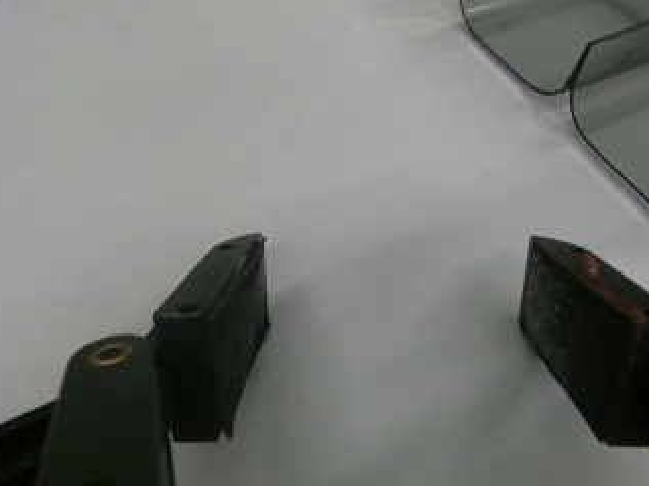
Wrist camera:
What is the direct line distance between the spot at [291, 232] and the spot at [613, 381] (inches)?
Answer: Around 3 in.
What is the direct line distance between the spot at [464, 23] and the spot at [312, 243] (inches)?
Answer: Around 4 in.
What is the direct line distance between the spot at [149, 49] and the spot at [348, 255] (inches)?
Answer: Around 4 in.
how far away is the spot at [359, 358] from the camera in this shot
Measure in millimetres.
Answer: Estimated at 103 mm.
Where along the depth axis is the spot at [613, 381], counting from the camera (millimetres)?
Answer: Estimated at 64 mm.
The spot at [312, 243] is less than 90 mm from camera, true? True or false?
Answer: false
